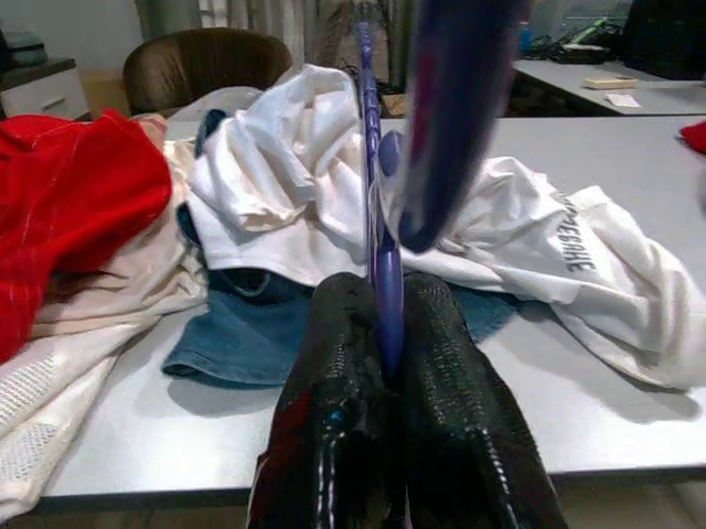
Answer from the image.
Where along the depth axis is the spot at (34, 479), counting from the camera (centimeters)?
I'd estimate 21.8 centimeters.
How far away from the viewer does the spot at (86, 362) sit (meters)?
Approximately 0.274 meters.
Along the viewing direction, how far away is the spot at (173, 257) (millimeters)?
Roughly 351 millimeters from the viewpoint.
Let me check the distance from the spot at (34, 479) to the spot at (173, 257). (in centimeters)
approx 17.3 centimeters
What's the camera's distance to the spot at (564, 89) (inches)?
Roughly 41.0 inches.
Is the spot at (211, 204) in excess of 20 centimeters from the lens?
yes
